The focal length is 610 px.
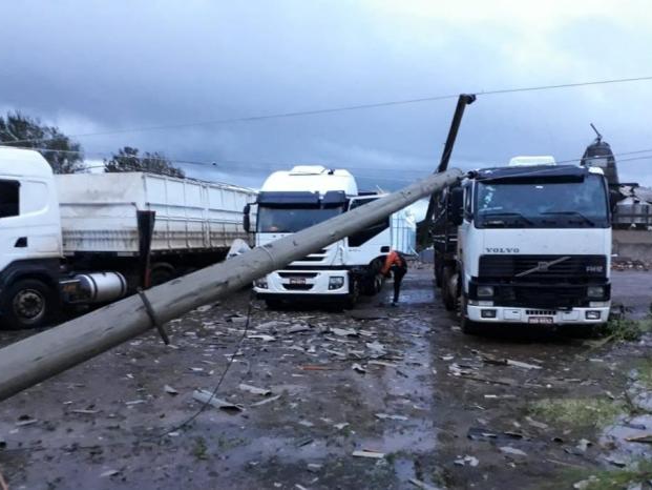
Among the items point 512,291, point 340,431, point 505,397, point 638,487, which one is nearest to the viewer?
point 638,487

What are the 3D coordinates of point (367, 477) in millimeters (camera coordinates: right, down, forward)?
(328, 1814, 4727)

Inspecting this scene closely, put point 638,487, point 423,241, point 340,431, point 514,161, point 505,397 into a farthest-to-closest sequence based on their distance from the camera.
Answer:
point 423,241 > point 514,161 > point 505,397 > point 340,431 > point 638,487

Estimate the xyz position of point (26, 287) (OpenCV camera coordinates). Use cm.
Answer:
(-559, 79, 1149)

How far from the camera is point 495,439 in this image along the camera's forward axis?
18.4 feet

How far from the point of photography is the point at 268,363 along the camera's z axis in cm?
885

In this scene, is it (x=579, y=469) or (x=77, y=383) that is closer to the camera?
(x=579, y=469)

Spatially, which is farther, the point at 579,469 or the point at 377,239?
the point at 377,239

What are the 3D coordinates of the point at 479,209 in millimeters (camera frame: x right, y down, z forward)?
(2517, -577, 9897)

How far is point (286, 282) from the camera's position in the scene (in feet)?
43.7

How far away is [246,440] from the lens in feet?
18.3

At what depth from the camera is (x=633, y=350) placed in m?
9.74

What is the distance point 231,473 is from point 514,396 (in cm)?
376

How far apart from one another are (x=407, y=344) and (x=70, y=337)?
7.87 meters

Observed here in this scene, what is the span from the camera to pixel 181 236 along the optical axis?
15.8 m

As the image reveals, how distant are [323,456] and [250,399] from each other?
198 centimetres

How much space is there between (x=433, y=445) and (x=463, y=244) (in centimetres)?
600

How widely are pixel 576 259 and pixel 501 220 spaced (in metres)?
1.33

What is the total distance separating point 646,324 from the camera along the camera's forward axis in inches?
426

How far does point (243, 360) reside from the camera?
9.07 metres

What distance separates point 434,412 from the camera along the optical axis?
6475 mm

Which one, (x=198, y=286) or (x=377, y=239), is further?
(x=377, y=239)

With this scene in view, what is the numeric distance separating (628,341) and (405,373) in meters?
4.68
